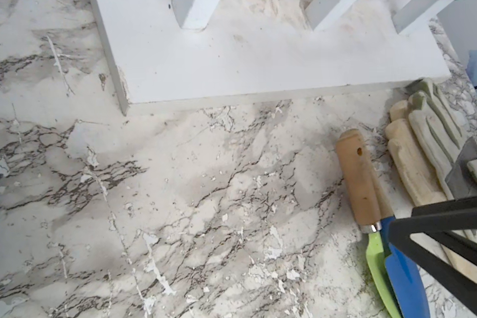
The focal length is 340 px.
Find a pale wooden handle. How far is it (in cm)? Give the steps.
Pixel: (350, 147)
Edges: (346, 131), (371, 224)
Span in the image = √((371 − 346)² + (224 − 131)²) = 96 px
Real span ≈ 8.6 cm
Distance from the camera = focal length × real span / span in the image = 340 × 8.6 / 96 = 30.5 cm
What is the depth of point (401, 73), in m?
0.431
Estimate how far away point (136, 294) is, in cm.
22.6
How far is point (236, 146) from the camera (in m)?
0.298
